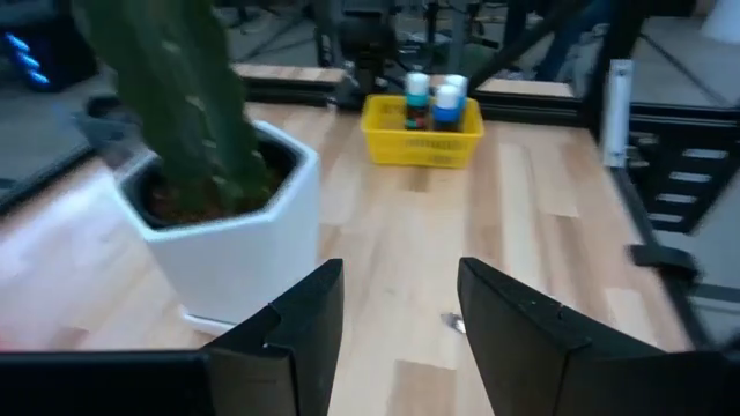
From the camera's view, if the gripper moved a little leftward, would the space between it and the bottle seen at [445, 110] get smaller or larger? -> Larger
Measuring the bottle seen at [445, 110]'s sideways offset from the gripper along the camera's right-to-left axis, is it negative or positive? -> Negative
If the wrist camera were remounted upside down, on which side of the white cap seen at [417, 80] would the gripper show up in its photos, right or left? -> Right
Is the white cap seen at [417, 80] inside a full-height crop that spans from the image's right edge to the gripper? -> Yes
